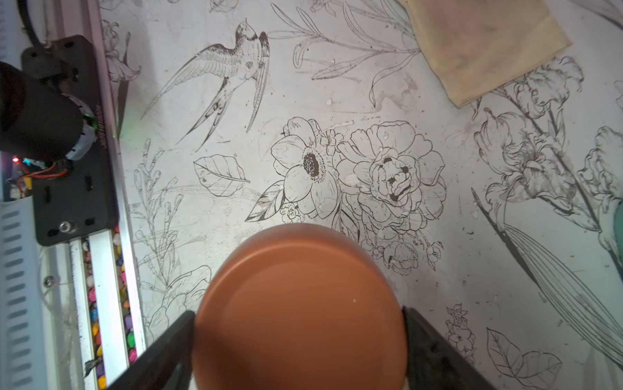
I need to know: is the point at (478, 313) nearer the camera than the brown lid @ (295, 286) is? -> No.
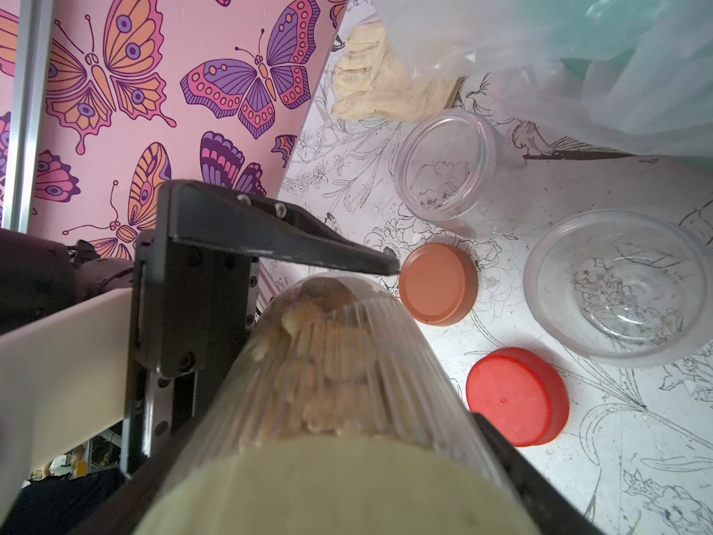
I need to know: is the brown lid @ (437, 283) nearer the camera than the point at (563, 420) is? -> No.
